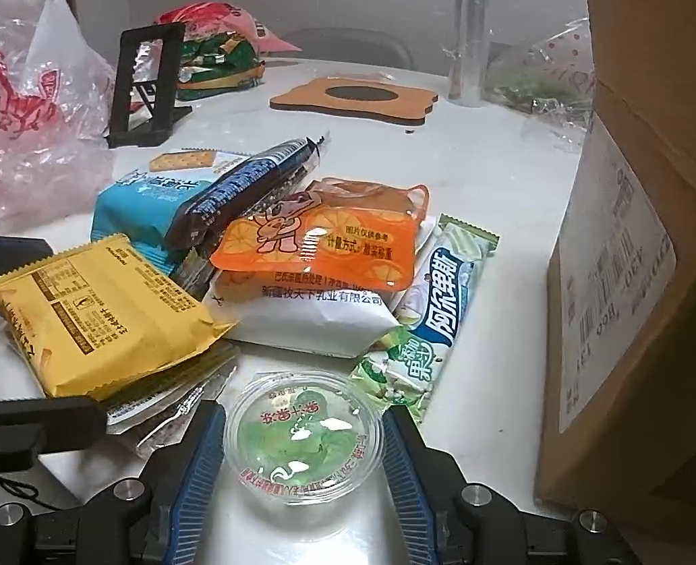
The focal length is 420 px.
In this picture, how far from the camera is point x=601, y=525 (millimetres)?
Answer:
64 millimeters.
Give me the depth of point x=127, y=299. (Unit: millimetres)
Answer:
146 millimeters.
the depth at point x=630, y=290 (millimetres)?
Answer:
99 millimeters.
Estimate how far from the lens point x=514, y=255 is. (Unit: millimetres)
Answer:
244 millimeters.
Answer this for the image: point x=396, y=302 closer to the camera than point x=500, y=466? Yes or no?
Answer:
No.
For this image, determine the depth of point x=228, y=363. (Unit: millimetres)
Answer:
156 millimeters.
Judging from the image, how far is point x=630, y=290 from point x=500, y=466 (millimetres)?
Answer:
78 millimeters.
